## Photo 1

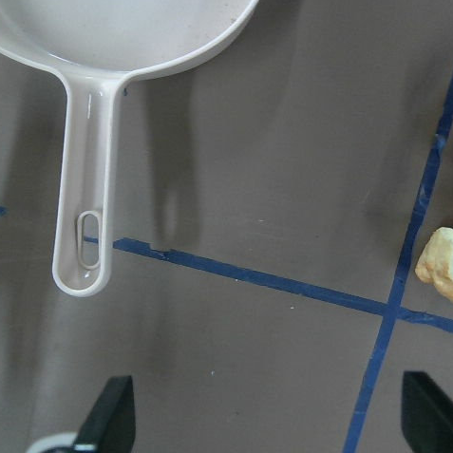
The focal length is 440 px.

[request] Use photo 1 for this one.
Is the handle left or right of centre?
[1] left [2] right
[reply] [1] left
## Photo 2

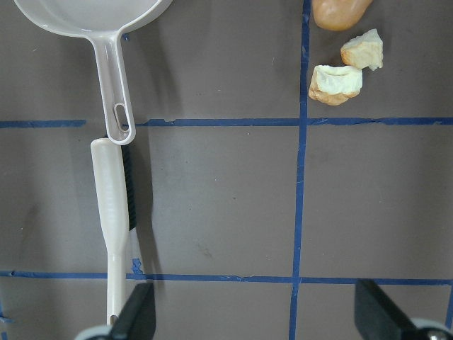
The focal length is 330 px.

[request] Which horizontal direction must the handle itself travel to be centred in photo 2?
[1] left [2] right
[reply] [2] right
